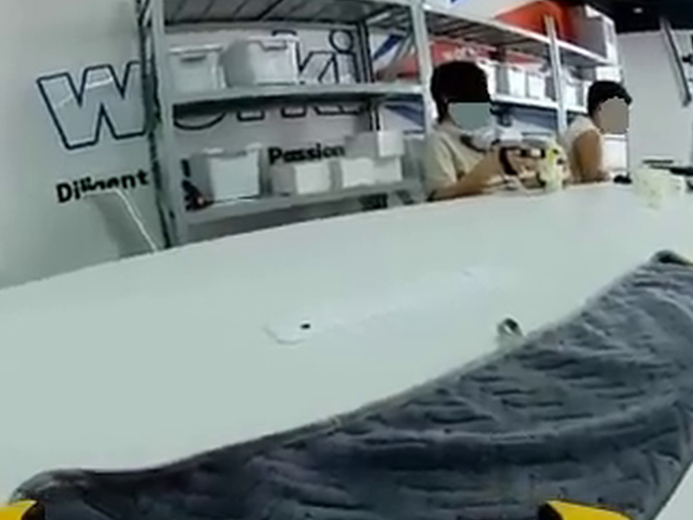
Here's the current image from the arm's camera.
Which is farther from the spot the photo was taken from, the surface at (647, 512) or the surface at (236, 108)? the surface at (236, 108)
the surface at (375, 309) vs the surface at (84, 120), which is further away the surface at (84, 120)
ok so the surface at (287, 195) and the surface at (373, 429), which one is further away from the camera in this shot the surface at (287, 195)
